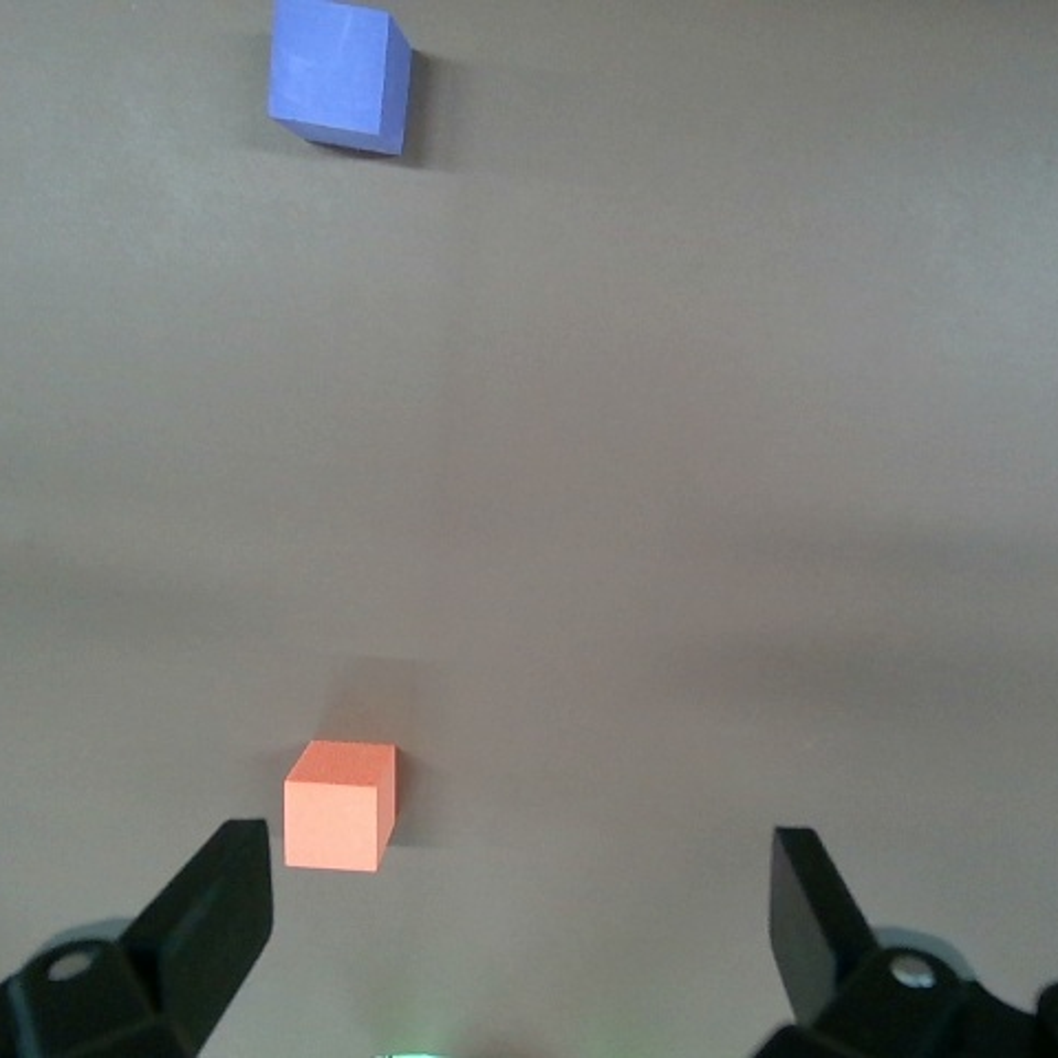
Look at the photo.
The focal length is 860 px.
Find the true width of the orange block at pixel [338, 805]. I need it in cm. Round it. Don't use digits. seven centimetres
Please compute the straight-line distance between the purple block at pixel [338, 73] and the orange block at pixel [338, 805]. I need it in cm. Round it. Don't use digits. forty-three centimetres
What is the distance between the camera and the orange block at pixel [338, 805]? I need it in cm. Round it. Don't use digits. fifty-five centimetres
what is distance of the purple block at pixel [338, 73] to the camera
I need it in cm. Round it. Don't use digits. forty-five centimetres
